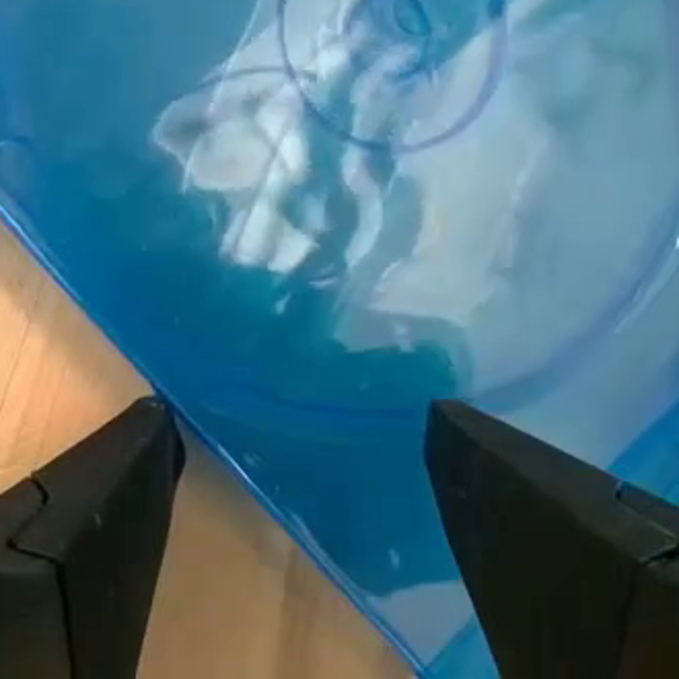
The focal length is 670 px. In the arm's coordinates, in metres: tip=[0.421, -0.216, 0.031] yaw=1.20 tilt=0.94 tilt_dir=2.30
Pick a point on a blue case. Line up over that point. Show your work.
Blue case: pixel (400, 171)
Going straight down, the gripper lands at: (291, 442)
Gap right in the image ≈ 0.010 m
Gap up in the image ≈ 0.047 m
Image right, in the arm's axes = (cos(yaw), sin(yaw)) = (cos(1.20), sin(1.20)) = (0.362, 0.932)
Image up, in the arm's axes = (-sin(yaw), cos(yaw)) = (-0.932, 0.362)
Move = gap right * image right + gap up * image up = 0.010 * (0.362, 0.932) + 0.047 * (-0.932, 0.362) = (-0.040, 0.026) m
Goal = tip + move = (0.421, -0.216) + (-0.040, 0.026) = (0.381, -0.190) m
Length of the move = sqrt((-0.040)^2 + 0.026^2) = 0.048 m
Already lined up (within 0.02 m)? 0.048 >= 0.02, so no
